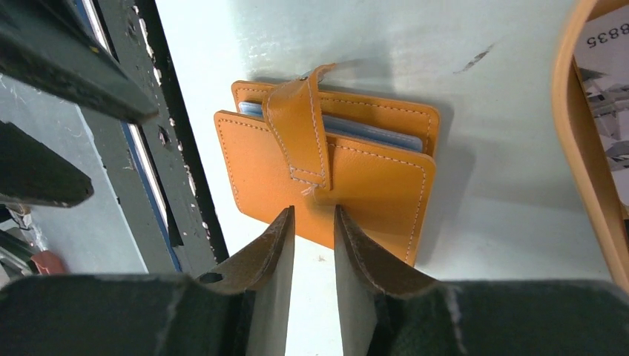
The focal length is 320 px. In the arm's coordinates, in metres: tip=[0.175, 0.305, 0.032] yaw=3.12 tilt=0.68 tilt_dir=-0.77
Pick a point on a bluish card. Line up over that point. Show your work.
Bluish card: pixel (374, 134)
Going straight down, the gripper lands at: (318, 210)
Error right in the image ~ 0.023 m
Error up in the image ~ 0.040 m
Image right, in the arm's axes = (cos(yaw), sin(yaw)) = (cos(3.12), sin(3.12)) = (-1.000, 0.022)
Image up, in the arm's axes = (-sin(yaw), cos(yaw)) = (-0.022, -1.000)
Move = error right * image right + error up * image up = 0.023 * (-1.000, 0.022) + 0.040 * (-0.022, -1.000) = (-0.024, -0.039) m
Target = tip + move = (0.175, 0.305) + (-0.024, -0.039) = (0.151, 0.266) m
Length of the move = sqrt((-0.024)**2 + (-0.039)**2) = 0.046 m
Lined up before the move (within 0.02 m)? 0.046 >= 0.02, so no
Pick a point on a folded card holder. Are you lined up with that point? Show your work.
Folded card holder: pixel (355, 182)
Going straight down, the gripper lands at: (318, 210)
Error right in the image ~ 0.019 m
Error up in the image ~ 0.020 m
Image right, in the arm's axes = (cos(yaw), sin(yaw)) = (cos(3.12), sin(3.12)) = (-1.000, 0.022)
Image up, in the arm's axes = (-sin(yaw), cos(yaw)) = (-0.022, -1.000)
Move = error right * image right + error up * image up = 0.019 * (-1.000, 0.022) + 0.020 * (-0.022, -1.000) = (-0.019, -0.020) m
Target = tip + move = (0.175, 0.305) + (-0.019, -0.020) = (0.156, 0.285) m
Length of the move = sqrt((-0.019)**2 + (-0.020)**2) = 0.028 m
Lined up (within 0.02 m)? 0.028 >= 0.02, so no
